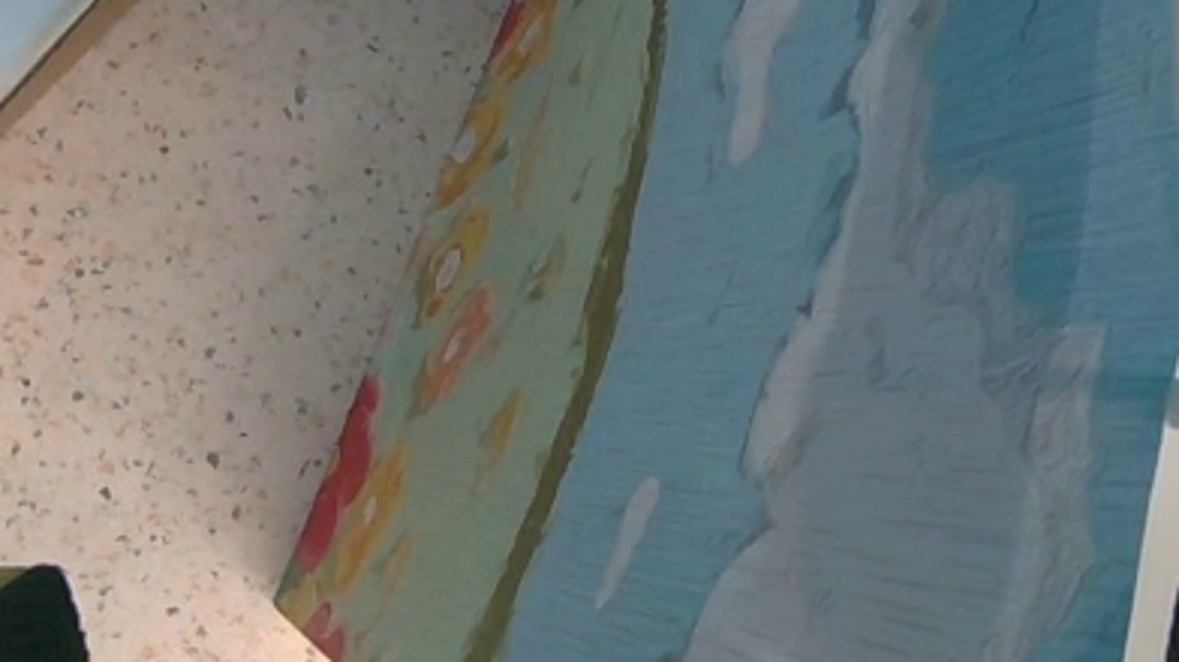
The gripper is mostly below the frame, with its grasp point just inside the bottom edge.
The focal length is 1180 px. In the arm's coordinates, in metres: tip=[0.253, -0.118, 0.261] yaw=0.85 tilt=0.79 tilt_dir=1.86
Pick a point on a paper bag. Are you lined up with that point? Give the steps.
Paper bag: at (849, 326)
Where the gripper would land if lowered straight down: (187, 472)
Error right in the image ≈ 0.048 m
Error up in the image ≈ 0.029 m
Image right, in the arm's axes = (cos(yaw), sin(yaw)) = (cos(0.85), sin(0.85)) = (0.660, 0.751)
Image up, in the arm's axes = (-sin(yaw), cos(yaw)) = (-0.751, 0.660)
Move = error right · image right + error up · image up = 0.048 · (0.660, 0.751) + 0.029 · (-0.751, 0.660) = (0.010, 0.055) m
Target = tip + move = (0.253, -0.118) + (0.010, 0.055) = (0.263, -0.063) m
Distance to move = √(0.010² + 0.055²) = 0.056 m
Lined up (within 0.02 m)? 0.056 ≥ 0.02, so no
